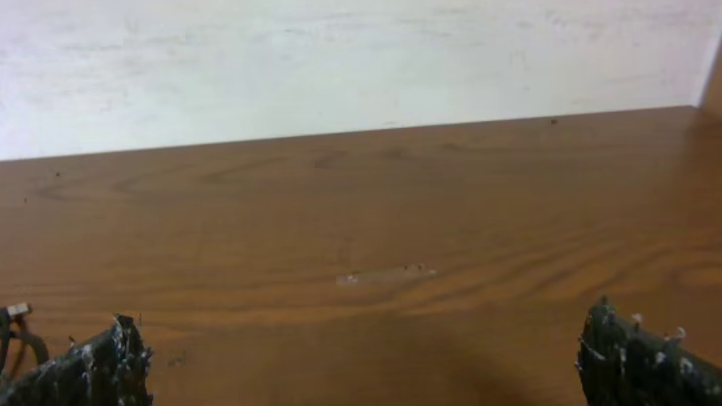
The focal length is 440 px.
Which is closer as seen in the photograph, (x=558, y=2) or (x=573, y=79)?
(x=558, y=2)

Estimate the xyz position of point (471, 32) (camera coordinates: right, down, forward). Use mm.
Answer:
(143, -221, 565)

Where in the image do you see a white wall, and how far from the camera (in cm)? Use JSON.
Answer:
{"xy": [331, 42], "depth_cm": 55.6}

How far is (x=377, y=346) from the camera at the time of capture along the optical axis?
29.9 centimetres

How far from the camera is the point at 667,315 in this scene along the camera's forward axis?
0.310 metres

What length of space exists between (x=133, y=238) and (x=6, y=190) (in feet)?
0.783

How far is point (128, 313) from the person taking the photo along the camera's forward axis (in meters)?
0.337

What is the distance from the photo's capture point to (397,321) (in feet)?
1.041

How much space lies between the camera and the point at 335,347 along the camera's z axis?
0.301 m

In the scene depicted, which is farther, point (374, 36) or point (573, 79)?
point (573, 79)

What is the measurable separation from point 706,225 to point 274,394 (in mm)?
400

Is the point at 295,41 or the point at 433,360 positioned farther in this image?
the point at 295,41

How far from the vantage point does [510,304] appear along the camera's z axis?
1.070ft

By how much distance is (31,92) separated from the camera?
550 millimetres

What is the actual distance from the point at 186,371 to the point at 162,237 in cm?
17.3

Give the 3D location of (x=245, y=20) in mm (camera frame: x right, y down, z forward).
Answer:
(-143, -225, 534)

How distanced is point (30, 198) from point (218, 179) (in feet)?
0.723

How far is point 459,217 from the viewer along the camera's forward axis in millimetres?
426
